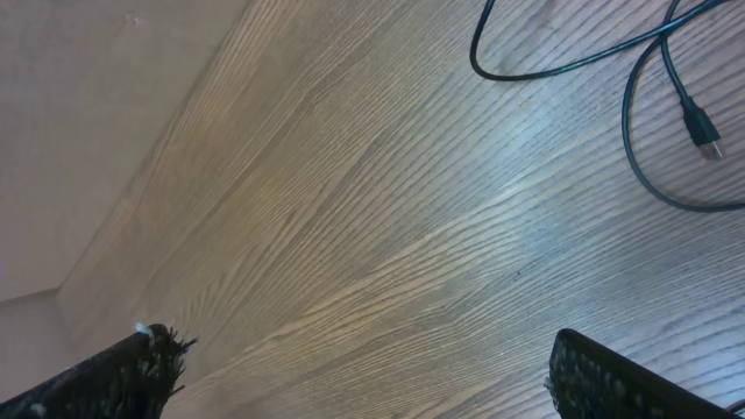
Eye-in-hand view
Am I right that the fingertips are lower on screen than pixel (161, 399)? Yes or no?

no

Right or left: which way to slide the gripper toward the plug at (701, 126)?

right

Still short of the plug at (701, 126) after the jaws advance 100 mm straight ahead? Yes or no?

yes

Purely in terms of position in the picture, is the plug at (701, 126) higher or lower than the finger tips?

higher

